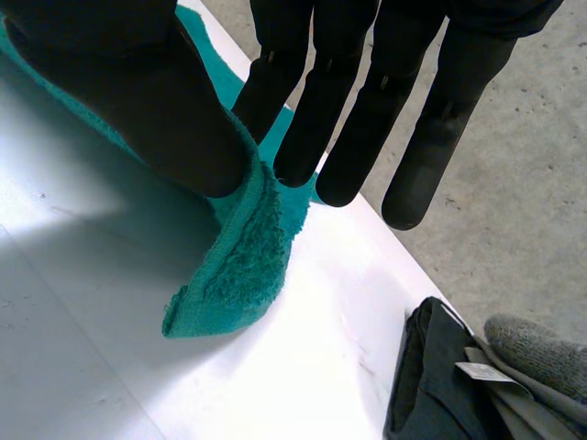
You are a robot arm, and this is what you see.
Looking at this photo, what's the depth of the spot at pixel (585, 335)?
59.8 centimeters from the camera.
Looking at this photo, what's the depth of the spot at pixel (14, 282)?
13.5 centimeters from the camera.
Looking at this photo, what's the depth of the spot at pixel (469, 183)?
61.4 centimeters from the camera.
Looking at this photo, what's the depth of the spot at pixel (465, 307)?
66.6 centimeters from the camera.
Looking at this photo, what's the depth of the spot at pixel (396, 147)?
64.8 centimeters from the camera.
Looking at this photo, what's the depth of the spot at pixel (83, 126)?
22.6 centimeters from the camera.
